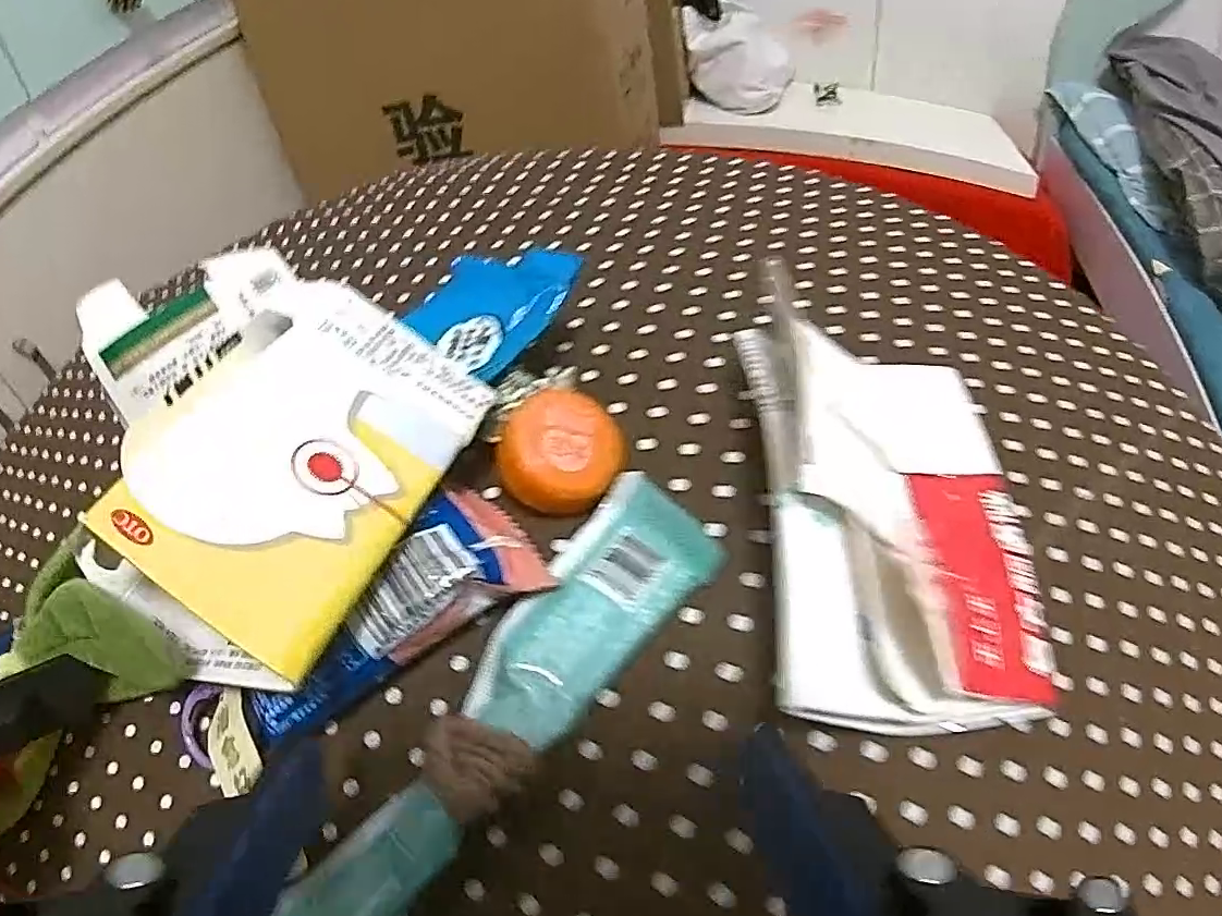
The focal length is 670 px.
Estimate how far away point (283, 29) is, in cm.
58.0
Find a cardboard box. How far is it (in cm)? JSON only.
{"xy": [453, 29], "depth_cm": 56.4}
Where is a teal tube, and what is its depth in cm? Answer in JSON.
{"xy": [590, 622], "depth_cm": 14.2}
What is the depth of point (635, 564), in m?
0.147
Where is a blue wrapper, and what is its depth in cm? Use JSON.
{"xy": [497, 318], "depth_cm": 17.7}
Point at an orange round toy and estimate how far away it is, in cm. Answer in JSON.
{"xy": [562, 451], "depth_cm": 15.9}
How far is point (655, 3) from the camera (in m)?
0.766
